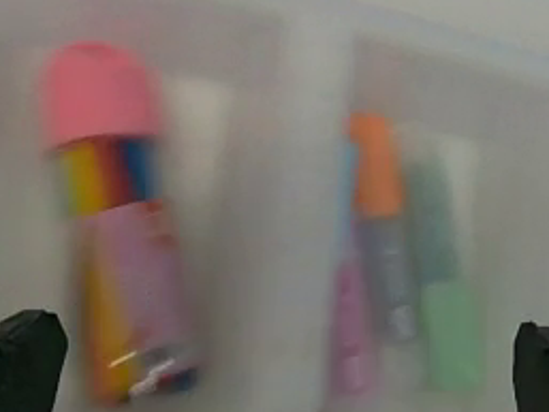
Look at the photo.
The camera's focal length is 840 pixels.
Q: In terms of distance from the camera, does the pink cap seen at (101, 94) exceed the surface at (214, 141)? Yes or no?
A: no
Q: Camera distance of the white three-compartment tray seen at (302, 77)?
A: 28.8 centimetres
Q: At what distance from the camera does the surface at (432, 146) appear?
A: 38.4 centimetres
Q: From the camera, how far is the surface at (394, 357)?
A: 35.1 centimetres
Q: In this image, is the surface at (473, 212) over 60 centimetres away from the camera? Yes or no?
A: no
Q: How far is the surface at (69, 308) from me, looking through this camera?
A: 31.7 centimetres
